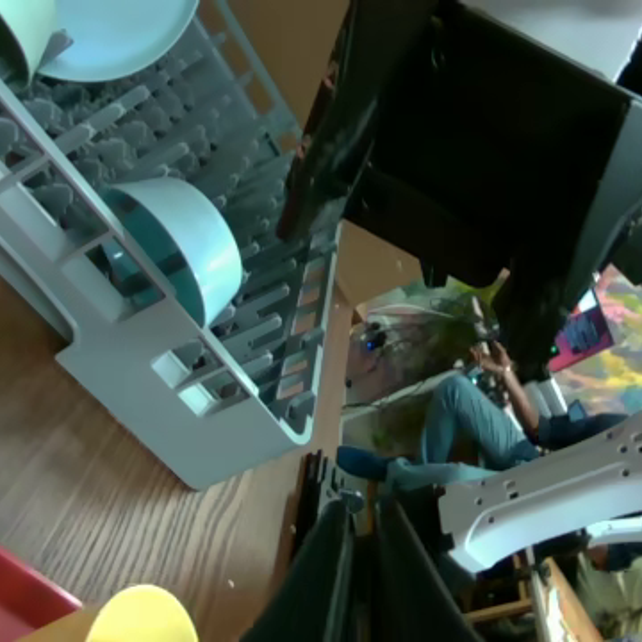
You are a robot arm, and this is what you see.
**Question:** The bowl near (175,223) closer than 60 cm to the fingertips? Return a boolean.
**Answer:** True

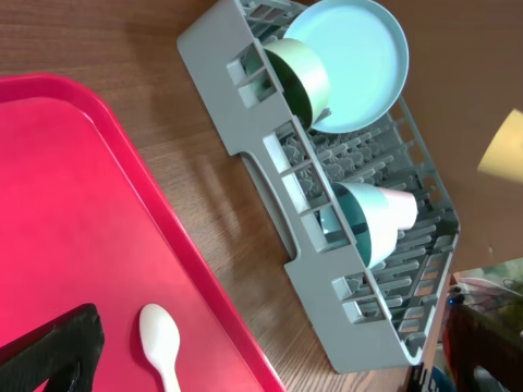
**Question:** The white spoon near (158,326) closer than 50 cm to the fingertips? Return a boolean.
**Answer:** True

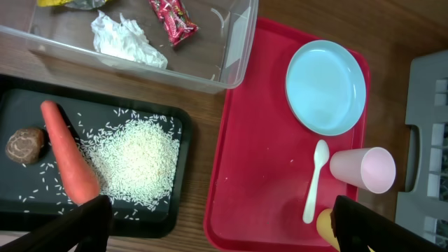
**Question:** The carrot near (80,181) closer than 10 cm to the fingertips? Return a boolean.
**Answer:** False

